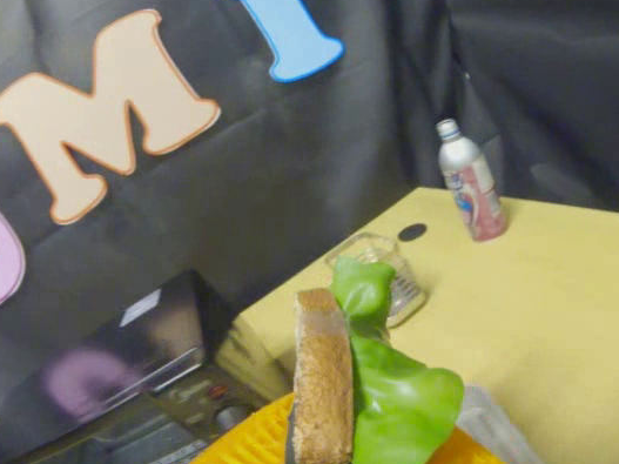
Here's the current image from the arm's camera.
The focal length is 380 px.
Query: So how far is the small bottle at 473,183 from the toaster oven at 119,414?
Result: Around 467 mm
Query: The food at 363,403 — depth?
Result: Around 96 mm
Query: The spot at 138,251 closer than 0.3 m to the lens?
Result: No
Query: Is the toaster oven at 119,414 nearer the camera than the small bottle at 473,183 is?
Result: Yes
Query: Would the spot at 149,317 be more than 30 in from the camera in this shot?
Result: No
